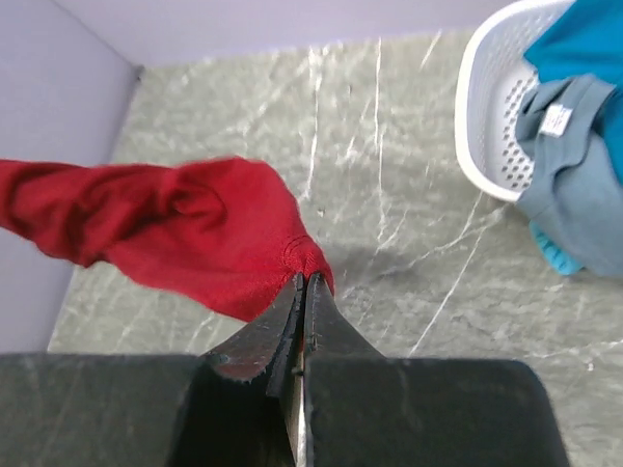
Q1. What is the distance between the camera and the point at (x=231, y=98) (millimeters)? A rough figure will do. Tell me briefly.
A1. 737 mm or so.

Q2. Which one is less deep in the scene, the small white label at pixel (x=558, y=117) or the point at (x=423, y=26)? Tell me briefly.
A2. The small white label at pixel (x=558, y=117), it seems.

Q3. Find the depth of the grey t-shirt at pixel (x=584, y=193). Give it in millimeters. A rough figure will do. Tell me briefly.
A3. Roughly 355 mm from the viewpoint.

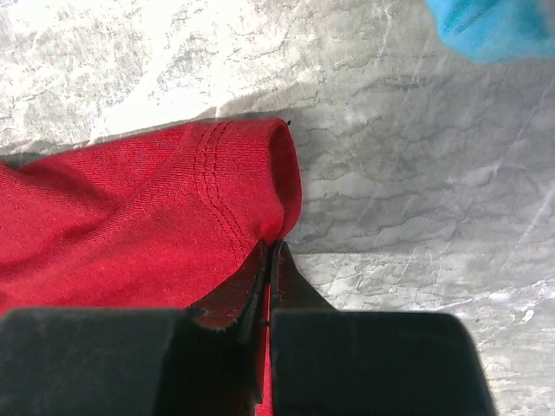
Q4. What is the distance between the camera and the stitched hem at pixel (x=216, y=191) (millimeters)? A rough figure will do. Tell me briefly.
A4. 124 mm or so.

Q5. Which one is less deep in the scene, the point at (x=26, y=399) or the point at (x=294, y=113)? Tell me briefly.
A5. The point at (x=26, y=399), it seems.

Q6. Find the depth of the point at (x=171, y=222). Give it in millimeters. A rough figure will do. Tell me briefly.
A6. Roughly 140 mm from the viewpoint.

